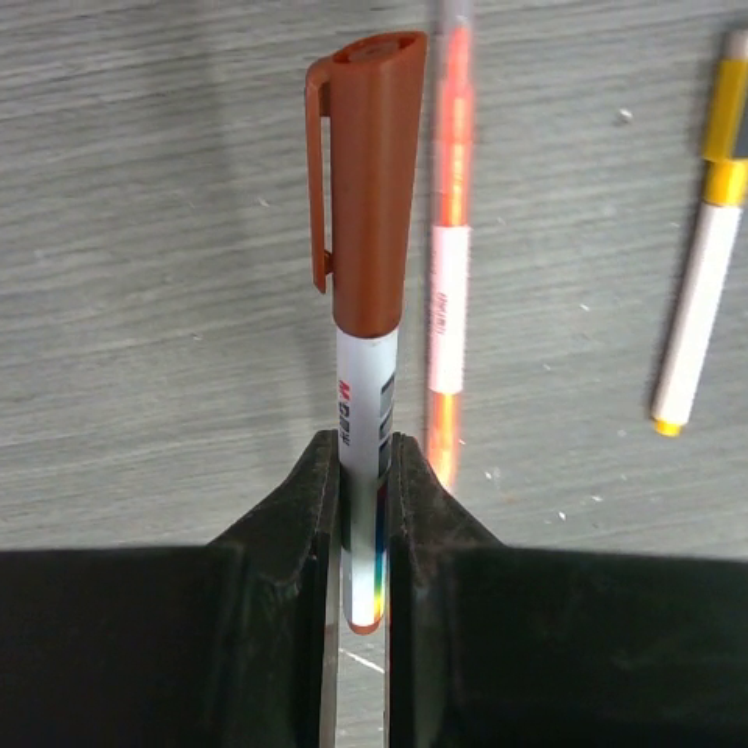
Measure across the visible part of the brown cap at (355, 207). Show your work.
Physical size ~ 3.9 cm
Edge pixels: (346, 333), (368, 37)
Size in pixels = sqrt((368 - 346)**2 + (333 - 37)**2) = 297 px
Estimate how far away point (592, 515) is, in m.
0.216
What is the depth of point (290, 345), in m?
0.176
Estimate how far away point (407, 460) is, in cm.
12.1
